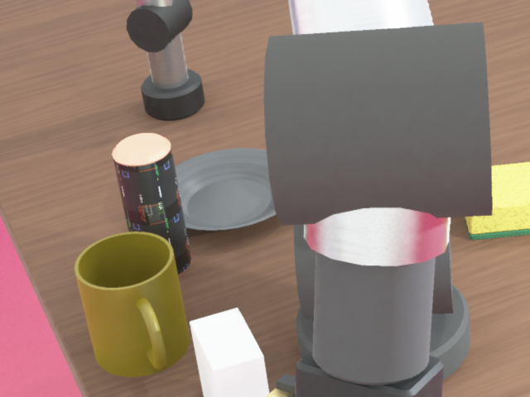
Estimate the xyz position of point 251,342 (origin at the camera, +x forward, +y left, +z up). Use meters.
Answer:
(1.051, 0.011, -0.112)

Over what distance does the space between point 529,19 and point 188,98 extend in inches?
17.04

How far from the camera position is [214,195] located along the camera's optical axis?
1.38 m

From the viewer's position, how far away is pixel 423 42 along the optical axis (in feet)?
2.41

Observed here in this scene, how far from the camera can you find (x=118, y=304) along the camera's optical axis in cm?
111.5

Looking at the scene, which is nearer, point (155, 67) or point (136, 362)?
point (136, 362)

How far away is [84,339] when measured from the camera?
1.21 m

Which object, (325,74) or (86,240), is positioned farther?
(86,240)

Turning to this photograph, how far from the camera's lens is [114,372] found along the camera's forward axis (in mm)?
1160

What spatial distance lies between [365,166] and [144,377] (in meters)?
0.48

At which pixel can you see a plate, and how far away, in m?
(225, 189), 1.384 m

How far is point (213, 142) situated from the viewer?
4.844 ft

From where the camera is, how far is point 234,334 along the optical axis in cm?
106.2

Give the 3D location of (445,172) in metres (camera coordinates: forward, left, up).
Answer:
(0.723, -0.096, 0.014)

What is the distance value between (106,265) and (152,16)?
1.235 feet

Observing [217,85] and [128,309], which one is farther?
[217,85]

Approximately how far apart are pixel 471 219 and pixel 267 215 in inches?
7.71

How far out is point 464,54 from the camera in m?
0.72

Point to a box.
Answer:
[228,356]
